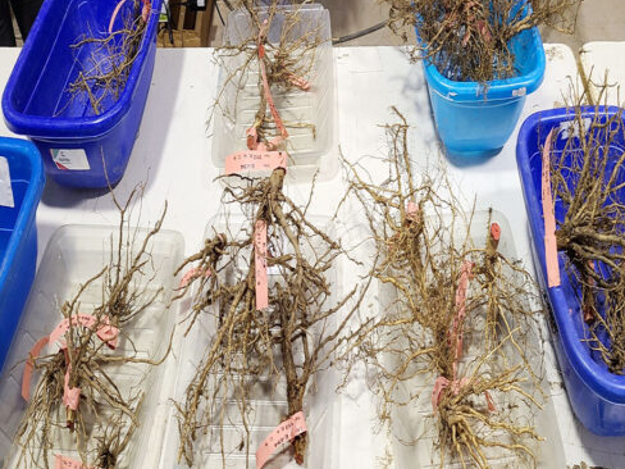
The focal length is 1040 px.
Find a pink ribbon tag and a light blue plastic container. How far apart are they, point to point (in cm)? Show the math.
Pink ribbon tag: pixel (550, 217), depth ~ 166.3 cm
Light blue plastic container: pixel (489, 99), depth ~ 178.8 cm
Offset across the image ~ 21.7 cm
Depth offset = 178.8 - 166.3 = 12.5 cm
Distance = sqrt(offset across the image**2 + depth offset**2) = sqrt(21.7**2 + 12.5**2) = 25.0 cm
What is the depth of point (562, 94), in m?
2.04
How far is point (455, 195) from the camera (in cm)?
191.6
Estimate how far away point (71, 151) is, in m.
1.79
